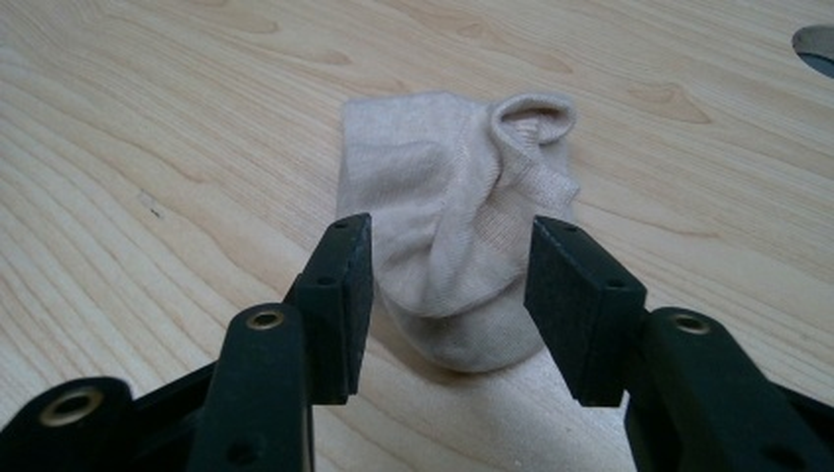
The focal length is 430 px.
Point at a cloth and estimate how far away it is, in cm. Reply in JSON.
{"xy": [453, 172], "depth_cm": 13.3}
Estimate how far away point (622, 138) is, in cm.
18.8
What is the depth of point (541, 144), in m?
0.149
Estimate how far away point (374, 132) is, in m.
0.141
